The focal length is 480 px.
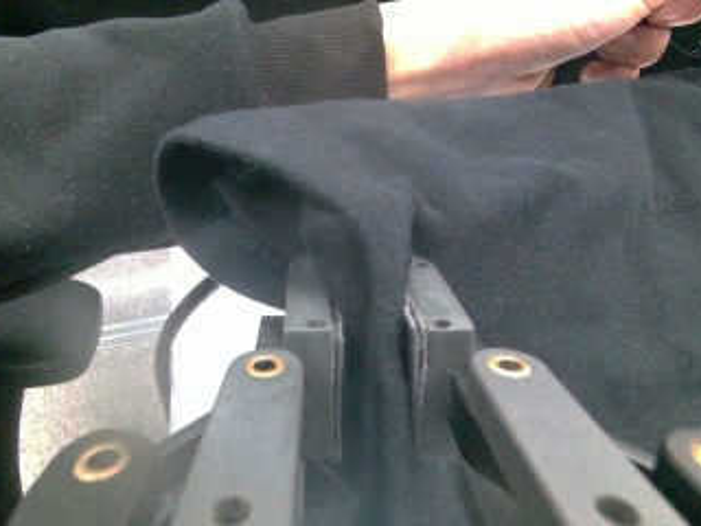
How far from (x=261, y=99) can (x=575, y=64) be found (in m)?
0.15

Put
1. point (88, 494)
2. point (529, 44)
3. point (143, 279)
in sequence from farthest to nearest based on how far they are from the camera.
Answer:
point (143, 279)
point (529, 44)
point (88, 494)

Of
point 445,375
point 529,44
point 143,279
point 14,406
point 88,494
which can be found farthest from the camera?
point 143,279

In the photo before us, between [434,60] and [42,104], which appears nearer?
[42,104]

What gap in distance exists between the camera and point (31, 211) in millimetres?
167

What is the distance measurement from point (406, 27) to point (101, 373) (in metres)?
1.23

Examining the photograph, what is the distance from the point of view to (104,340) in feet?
4.12

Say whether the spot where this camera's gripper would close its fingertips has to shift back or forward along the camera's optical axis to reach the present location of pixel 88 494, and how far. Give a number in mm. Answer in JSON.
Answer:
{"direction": "back", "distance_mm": 63}

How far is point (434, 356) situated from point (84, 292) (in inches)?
12.34

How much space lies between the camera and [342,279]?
9.6 cm

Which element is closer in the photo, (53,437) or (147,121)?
(147,121)

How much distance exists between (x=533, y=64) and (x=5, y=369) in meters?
0.32

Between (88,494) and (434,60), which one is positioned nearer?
(88,494)

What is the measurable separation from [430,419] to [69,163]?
159 mm

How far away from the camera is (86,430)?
40.60 inches

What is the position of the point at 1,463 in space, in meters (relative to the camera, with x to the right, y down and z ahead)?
(-0.253, 0.145, 0.324)

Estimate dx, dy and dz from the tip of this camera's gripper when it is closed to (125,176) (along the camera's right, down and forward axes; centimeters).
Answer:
(-8.6, -3.9, 6.4)

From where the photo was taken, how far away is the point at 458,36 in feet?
0.66

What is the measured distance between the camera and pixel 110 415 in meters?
1.07

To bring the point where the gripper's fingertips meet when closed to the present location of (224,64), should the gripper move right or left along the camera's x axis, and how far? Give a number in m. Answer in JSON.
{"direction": "left", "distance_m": 0.048}

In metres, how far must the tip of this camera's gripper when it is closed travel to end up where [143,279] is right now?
1.52

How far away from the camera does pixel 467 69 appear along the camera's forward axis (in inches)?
8.12

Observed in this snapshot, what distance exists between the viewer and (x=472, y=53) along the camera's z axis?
0.20m

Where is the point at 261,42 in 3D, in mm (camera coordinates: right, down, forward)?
(-34, -85, 180)

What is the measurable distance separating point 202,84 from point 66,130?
0.174ft

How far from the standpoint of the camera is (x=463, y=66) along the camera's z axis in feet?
0.68

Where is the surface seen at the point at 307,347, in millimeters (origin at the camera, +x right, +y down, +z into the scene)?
(-7, 14, 81)
